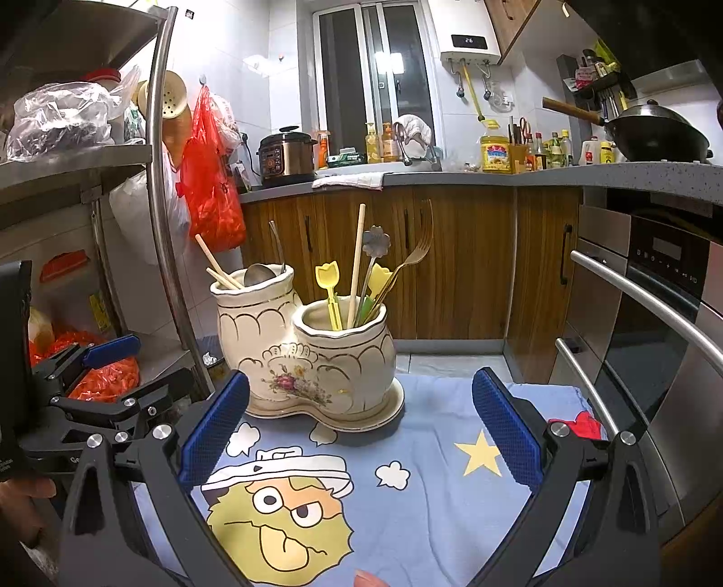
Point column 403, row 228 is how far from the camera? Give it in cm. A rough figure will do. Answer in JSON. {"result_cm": 104}
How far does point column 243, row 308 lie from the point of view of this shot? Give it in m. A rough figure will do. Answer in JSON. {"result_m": 0.22}
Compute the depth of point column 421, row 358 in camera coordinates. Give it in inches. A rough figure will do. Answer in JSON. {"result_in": 48}
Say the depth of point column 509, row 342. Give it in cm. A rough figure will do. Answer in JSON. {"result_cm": 105}
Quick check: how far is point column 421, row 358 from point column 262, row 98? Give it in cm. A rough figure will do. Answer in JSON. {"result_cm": 166}
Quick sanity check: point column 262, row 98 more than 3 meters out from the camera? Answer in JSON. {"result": false}
